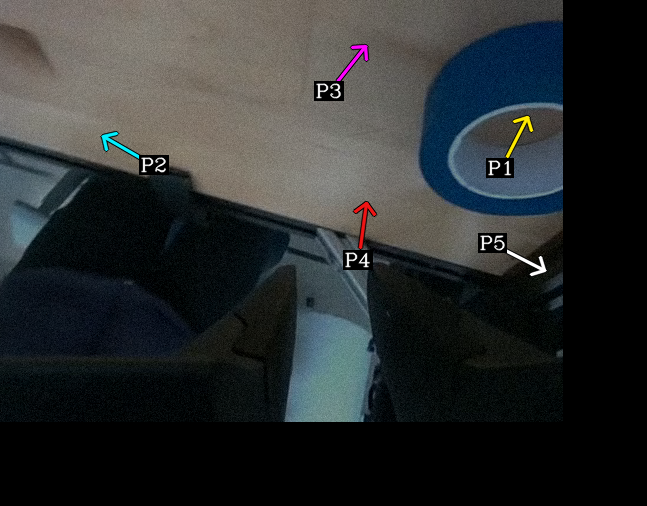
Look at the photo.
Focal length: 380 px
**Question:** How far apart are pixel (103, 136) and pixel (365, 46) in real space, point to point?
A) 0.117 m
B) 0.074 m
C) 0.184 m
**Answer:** C

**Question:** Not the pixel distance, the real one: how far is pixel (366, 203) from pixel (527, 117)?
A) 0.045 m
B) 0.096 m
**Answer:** B

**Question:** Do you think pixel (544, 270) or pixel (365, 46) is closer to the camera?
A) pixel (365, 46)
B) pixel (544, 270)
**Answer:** A

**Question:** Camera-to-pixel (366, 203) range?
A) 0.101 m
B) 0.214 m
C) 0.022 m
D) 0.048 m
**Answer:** B

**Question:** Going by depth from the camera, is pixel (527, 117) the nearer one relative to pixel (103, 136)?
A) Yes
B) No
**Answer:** A

